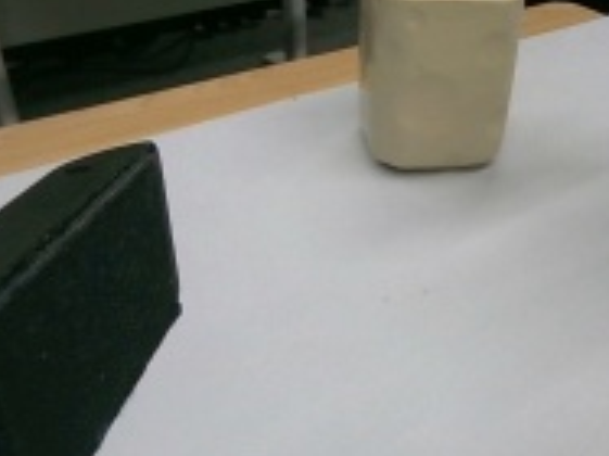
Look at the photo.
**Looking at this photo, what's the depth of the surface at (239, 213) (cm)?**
roughly 40 cm

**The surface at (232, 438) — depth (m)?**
roughly 0.27 m

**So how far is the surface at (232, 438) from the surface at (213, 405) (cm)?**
roughly 2 cm

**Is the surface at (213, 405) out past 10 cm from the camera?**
yes

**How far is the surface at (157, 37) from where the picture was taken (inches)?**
roughly 91 in

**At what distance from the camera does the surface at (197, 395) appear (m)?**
roughly 0.29 m

